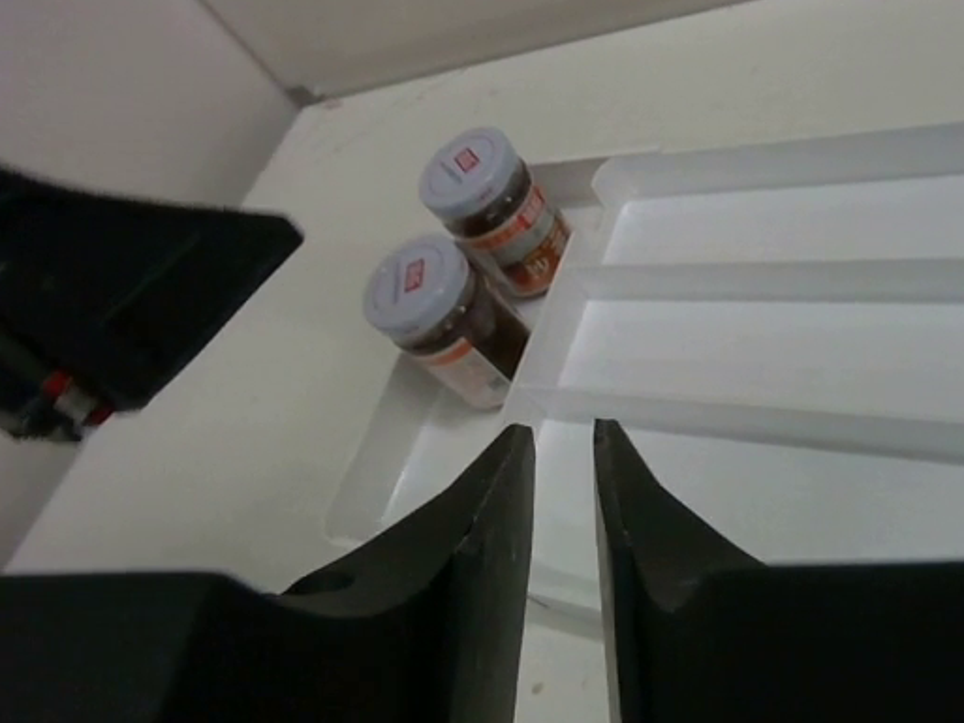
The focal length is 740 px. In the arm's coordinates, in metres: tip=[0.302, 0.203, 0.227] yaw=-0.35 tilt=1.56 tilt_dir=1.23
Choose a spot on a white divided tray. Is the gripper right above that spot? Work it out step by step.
White divided tray: pixel (837, 335)
Spot straight below the gripper: (814, 681)
Gap right in the picture ≈ 0.044 m
Gap up in the picture ≈ 0.154 m
Picture right, in the arm's axes = (cos(yaw), sin(yaw)) = (cos(-0.35), sin(-0.35)) = (0.939, -0.343)
Picture up, in the arm's axes = (-sin(yaw), cos(yaw)) = (0.343, 0.939)
Move = gap right * picture right + gap up * picture up = 0.044 * (0.939, -0.343) + 0.154 * (0.343, 0.939) = (0.094, 0.130) m
New position = tip + move = (0.302, 0.203) + (0.094, 0.130) = (0.396, 0.333) m
Distance to move = sqrt(0.094^2 + 0.130^2) = 0.160 m
Lined up (within 0.02 m)? 0.160 >= 0.02, so no
